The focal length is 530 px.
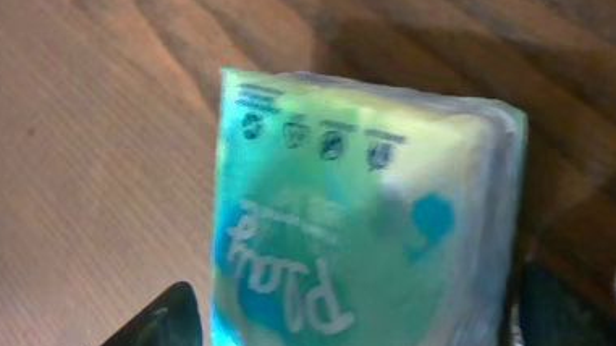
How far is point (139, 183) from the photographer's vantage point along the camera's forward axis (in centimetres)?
16.5

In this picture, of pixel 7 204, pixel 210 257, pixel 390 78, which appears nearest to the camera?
pixel 390 78

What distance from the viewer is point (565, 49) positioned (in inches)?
3.35

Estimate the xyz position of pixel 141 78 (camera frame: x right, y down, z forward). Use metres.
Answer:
(-0.049, -0.028, 0.156)

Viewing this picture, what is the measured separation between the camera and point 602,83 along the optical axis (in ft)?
0.27

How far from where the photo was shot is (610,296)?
0.09m

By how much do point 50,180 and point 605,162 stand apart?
0.18 metres

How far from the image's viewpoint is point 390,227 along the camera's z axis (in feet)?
0.25

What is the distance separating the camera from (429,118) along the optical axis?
0.07 metres

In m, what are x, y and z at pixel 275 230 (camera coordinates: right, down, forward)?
(-0.005, 0.009, 0.087)

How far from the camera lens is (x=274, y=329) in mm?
91

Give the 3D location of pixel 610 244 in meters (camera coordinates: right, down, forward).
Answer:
(0.052, 0.012, 0.087)

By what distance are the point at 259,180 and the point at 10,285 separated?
18.9 cm

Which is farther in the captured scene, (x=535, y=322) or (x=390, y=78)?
(x=390, y=78)

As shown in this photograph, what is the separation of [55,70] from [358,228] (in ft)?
0.49

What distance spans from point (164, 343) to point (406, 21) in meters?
0.07

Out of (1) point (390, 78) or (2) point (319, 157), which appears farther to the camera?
(1) point (390, 78)

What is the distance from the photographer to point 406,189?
7.3 centimetres

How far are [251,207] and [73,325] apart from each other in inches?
5.73

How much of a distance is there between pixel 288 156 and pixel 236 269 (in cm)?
2.4

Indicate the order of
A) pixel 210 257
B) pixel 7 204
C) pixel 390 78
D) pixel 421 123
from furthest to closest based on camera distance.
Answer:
pixel 7 204 > pixel 210 257 > pixel 390 78 > pixel 421 123

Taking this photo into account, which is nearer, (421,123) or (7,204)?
(421,123)

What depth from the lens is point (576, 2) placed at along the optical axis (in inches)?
3.24
